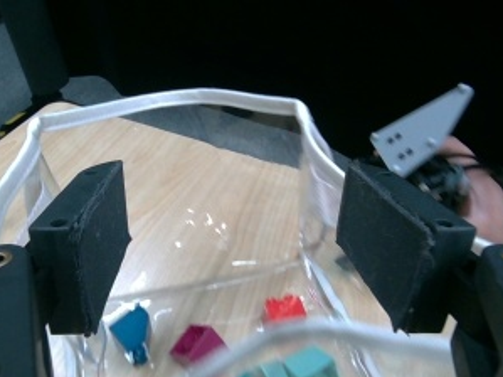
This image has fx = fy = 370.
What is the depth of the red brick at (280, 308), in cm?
31.6
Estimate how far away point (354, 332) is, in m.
0.121
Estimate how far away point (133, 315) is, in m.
0.301
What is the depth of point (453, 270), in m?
0.076
